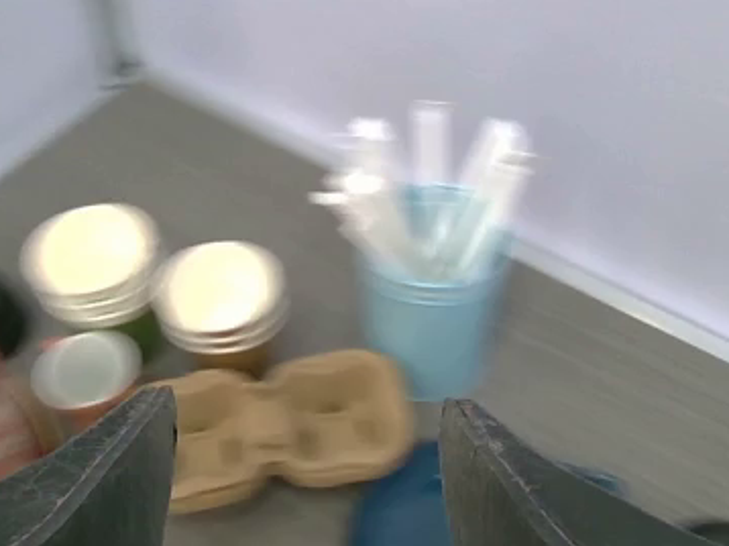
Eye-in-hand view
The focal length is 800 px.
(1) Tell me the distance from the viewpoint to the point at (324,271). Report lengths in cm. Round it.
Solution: About 77 cm.
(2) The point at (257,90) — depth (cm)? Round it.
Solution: 91 cm, roughly.
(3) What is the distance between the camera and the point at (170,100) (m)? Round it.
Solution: 0.94 m, roughly.
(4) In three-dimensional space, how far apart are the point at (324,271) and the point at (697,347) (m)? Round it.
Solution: Looks like 0.34 m.
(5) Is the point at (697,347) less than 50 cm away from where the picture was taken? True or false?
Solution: false
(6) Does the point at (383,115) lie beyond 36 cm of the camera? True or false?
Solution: true
